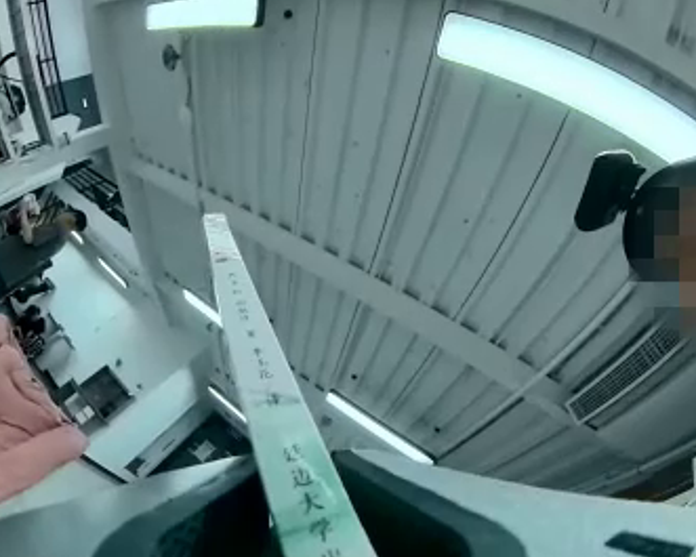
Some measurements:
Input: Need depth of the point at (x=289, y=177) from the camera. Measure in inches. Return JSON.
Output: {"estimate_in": 93.6}
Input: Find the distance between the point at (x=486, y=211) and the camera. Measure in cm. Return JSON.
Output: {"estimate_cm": 178.8}
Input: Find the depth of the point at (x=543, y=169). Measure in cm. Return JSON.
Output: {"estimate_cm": 150.9}
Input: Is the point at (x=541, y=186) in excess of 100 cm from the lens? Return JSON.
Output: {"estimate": true}
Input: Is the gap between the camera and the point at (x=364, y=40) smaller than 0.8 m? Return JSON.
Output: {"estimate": false}
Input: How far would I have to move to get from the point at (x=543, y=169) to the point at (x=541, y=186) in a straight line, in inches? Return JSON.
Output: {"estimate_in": 3.5}
